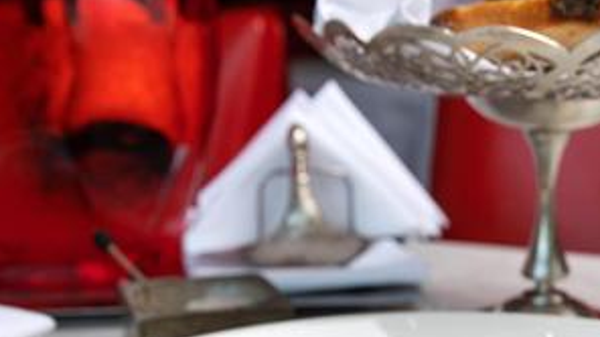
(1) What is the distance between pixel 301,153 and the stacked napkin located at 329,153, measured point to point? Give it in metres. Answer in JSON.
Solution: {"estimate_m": 0.015}
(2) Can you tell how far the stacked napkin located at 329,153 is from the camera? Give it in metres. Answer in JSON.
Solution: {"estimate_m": 0.800}
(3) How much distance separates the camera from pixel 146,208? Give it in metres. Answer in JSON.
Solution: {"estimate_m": 0.731}
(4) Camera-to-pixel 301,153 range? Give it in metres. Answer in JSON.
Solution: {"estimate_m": 0.791}
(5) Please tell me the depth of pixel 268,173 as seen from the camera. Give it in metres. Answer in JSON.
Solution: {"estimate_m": 0.809}
